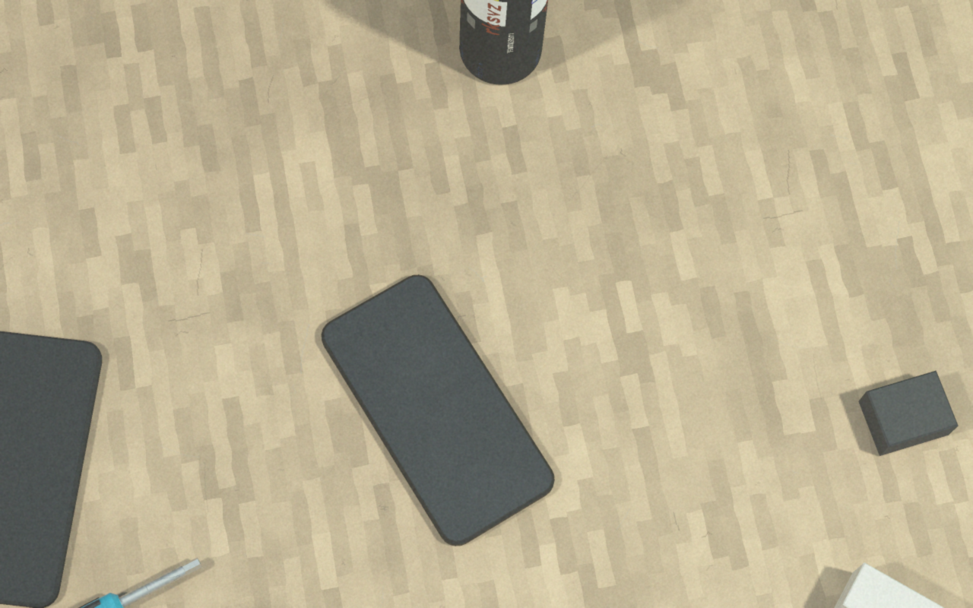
Input: What is the depth value of the phone at x=437, y=410?
Output: About 43.6 in.
Input: what depth is pixel x=958, y=445 at
Output: About 44.0 in.
Input: Would you say pixel x=947, y=349 sits under 32 in away from the camera? Answer yes or no.
Output: No.
Input: distance from pixel x=947, y=349 to pixel x=958, y=445?
Output: About 2.4 in.
